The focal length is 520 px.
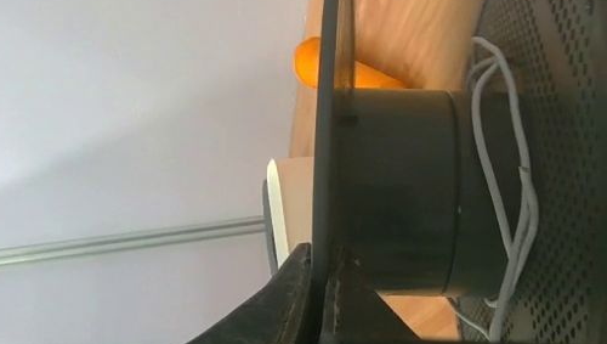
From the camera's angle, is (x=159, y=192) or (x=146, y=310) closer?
(x=159, y=192)

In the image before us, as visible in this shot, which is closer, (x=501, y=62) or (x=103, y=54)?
(x=501, y=62)

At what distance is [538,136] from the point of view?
161 mm

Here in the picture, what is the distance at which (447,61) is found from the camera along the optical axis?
1.001ft

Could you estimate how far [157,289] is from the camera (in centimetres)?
111.0

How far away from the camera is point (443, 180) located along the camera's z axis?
0.17 meters

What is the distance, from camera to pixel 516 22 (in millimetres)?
184

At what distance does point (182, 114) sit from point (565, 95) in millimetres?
715

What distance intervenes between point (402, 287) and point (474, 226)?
0.112ft

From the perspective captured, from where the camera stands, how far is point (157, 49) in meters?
0.68

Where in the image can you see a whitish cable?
[508,165]

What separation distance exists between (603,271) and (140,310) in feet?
3.54

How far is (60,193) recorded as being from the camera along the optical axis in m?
0.94

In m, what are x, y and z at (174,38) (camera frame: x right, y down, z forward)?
(-0.160, -0.166, 0.669)

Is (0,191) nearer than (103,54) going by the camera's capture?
No

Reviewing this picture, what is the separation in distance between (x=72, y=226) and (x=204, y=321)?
0.33 m

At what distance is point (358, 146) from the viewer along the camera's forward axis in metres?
0.17

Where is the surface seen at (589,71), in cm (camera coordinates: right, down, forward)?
(7.5, -2.6, 13.1)
